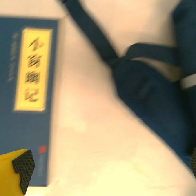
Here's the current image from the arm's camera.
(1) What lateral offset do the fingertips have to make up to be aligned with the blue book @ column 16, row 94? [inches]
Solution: Looks like 4.1 inches left.
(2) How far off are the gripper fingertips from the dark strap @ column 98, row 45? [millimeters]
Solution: Close to 142 millimeters.
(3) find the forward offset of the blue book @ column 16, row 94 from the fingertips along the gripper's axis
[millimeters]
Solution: 89 millimeters along the approach axis.
